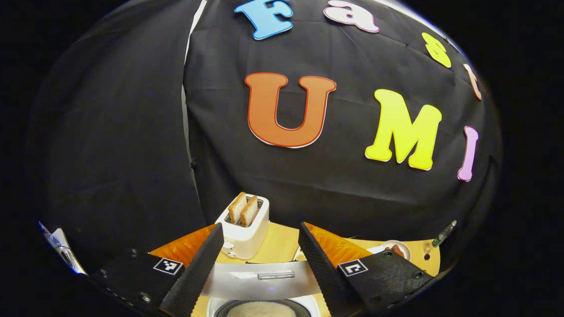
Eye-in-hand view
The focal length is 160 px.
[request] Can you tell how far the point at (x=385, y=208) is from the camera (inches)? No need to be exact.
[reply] Roughly 21 in.
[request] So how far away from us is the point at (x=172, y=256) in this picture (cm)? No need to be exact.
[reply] Roughly 7 cm from the viewpoint.
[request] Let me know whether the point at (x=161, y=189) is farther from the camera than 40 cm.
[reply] Yes.
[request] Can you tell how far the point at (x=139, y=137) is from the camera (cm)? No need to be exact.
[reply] About 39 cm.
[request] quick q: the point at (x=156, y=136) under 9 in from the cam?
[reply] No.
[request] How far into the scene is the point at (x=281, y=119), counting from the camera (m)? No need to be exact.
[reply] Roughly 0.53 m from the viewpoint.
